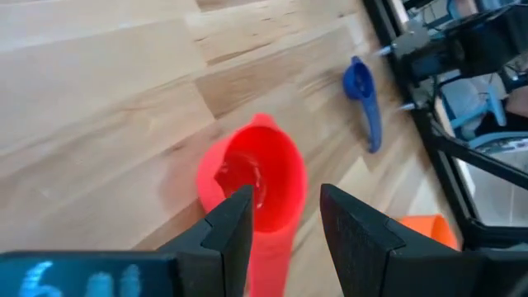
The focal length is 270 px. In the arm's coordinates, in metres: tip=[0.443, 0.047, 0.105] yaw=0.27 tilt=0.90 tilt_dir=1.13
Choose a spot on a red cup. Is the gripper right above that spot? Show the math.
Red cup: at (256, 157)
Going straight down, the gripper lands at: (180, 211)
Gap right in the image ≈ 0.052 m
Gap up in the image ≈ 0.045 m
Image right, in the arm's axes = (cos(yaw), sin(yaw)) = (cos(0.27), sin(0.27)) = (0.964, 0.267)
Image up, in the arm's axes = (-sin(yaw), cos(yaw)) = (-0.267, 0.964)
Move = gap right × image right + gap up × image up = 0.052 × (0.964, 0.267) + 0.045 × (-0.267, 0.964) = (0.038, 0.057) m
Goal = tip + move = (0.443, 0.047) + (0.038, 0.057) = (0.481, 0.104) m
Length of the move = √(0.038² + 0.057²) = 0.069 m
Lined up (within 0.02 m)? 0.069 ≥ 0.02, so no
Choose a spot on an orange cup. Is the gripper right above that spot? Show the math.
Orange cup: at (430, 225)
Going straight down, the gripper lands at: (180, 211)
Gap right in the image ≈ 0.308 m
Gap up in the image ≈ -0.008 m
Image right, in the arm's axes = (cos(yaw), sin(yaw)) = (cos(0.27), sin(0.27)) = (0.964, 0.267)
Image up, in the arm's axes = (-sin(yaw), cos(yaw)) = (-0.267, 0.964)
Move = gap right × image right + gap up × image up = 0.308 × (0.964, 0.267) + (-0.008) × (-0.267, 0.964) = (0.299, 0.075) m
Goal = tip + move = (0.443, 0.047) + (0.299, 0.075) = (0.742, 0.122) m
Length of the move = √(0.299² + 0.075²) = 0.308 m
Lined up (within 0.02 m)? 0.308 ≥ 0.02, so no
